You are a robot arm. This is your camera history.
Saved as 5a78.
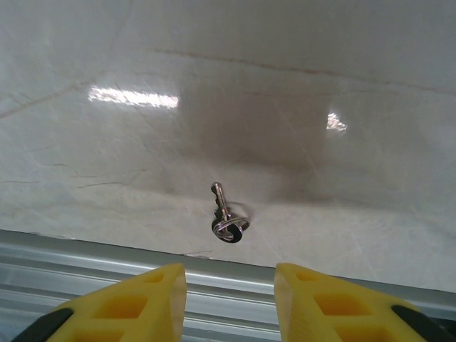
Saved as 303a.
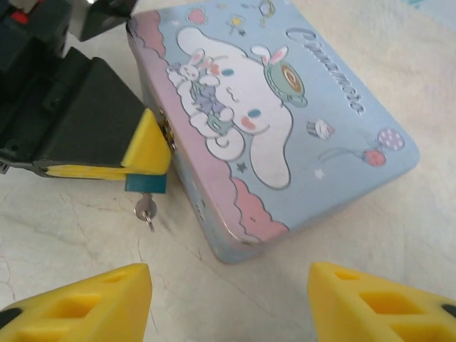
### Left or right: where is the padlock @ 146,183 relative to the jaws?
Left.

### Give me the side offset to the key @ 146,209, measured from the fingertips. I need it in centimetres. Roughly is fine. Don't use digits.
Left by five centimetres.

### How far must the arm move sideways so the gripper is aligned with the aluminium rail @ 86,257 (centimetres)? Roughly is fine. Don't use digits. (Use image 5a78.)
Left by seven centimetres.

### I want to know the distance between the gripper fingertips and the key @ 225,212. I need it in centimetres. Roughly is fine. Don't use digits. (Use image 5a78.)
Three centimetres.

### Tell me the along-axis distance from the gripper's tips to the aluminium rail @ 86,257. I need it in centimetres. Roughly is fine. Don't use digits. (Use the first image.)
Four centimetres.

